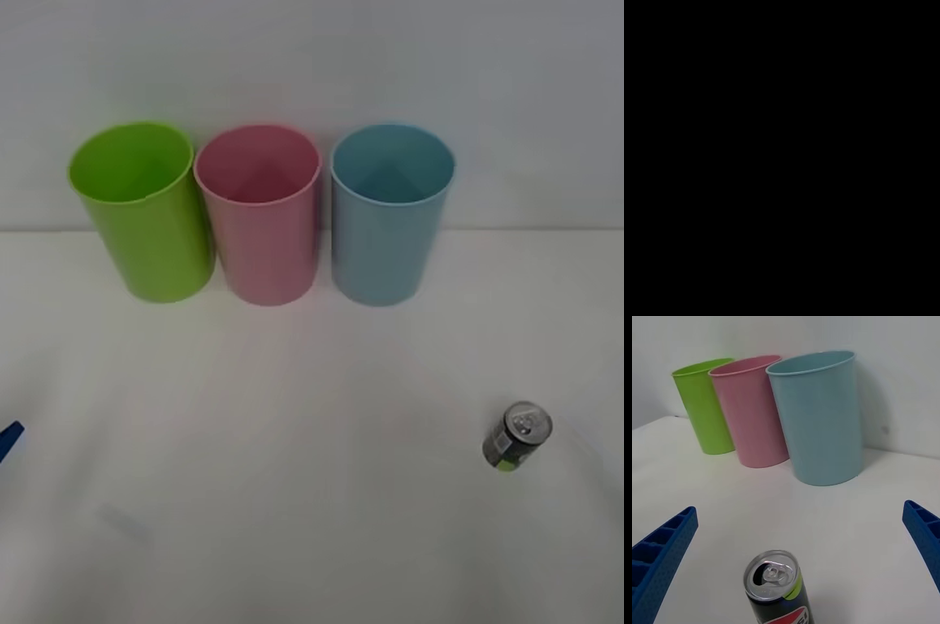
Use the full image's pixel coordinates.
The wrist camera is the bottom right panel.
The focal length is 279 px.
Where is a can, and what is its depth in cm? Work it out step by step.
Position in the image: (779, 604)
Opposite edges: (753, 613), (808, 598)
Size in pixels = √((808 − 753)² + (613 − 598)²) = 57 px
True size ≈ 5.2 cm
Distance = focal length × true size ÷ size in pixels = 279 × 5.2 ÷ 57 = 25.5 cm
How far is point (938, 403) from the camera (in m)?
0.495
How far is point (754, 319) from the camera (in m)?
0.647
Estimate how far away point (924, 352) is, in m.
0.471
